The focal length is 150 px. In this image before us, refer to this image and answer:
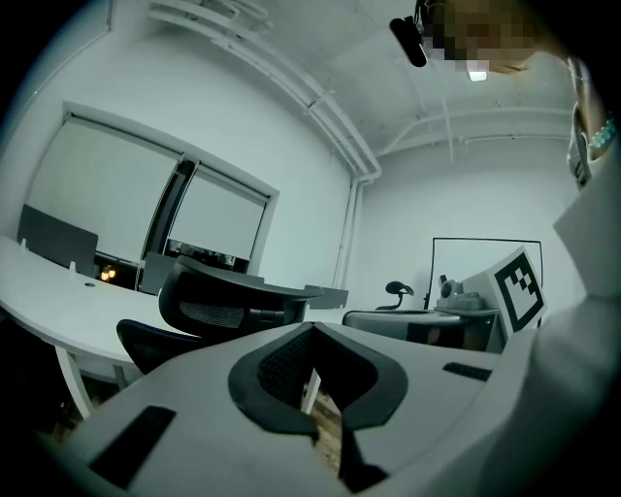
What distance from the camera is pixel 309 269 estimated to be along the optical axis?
4.925ft

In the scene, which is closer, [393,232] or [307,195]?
[307,195]

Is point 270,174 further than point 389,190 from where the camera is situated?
No

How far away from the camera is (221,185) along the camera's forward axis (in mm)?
1050

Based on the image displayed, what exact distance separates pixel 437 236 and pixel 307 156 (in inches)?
68.72

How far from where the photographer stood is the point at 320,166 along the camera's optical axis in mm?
1598

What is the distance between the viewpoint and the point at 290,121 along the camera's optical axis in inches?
50.35

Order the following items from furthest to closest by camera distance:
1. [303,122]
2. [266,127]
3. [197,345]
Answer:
[303,122], [266,127], [197,345]

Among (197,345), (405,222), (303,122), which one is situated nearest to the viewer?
(197,345)

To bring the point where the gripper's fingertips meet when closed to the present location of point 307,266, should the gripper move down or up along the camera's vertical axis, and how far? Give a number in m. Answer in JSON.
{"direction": "down", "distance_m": 0.113}

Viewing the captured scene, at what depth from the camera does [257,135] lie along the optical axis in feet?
3.443

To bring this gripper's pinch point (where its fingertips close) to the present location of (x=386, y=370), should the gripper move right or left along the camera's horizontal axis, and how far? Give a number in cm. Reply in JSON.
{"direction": "right", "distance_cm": 3.1}

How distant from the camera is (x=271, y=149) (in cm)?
115.3

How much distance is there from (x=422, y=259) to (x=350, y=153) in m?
1.575

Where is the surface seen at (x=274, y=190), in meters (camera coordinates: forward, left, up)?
(1.232, 0.316, 0.528)

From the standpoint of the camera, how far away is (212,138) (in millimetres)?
803

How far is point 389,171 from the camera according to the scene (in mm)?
2003

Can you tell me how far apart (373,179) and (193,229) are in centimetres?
229.7

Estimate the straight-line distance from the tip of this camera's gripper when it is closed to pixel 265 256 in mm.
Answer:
1108

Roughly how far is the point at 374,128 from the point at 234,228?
245.7 centimetres

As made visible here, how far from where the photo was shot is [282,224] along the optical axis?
127.0 cm

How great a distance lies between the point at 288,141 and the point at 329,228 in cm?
105.1

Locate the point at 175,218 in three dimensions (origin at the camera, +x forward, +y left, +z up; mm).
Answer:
(829, 969, 226)

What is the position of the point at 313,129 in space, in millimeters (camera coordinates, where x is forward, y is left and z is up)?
(1515, -51, 1489)

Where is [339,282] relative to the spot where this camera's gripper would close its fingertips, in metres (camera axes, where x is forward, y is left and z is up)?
(1.676, -0.357, -0.356)

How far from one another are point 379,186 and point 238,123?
6.640 feet
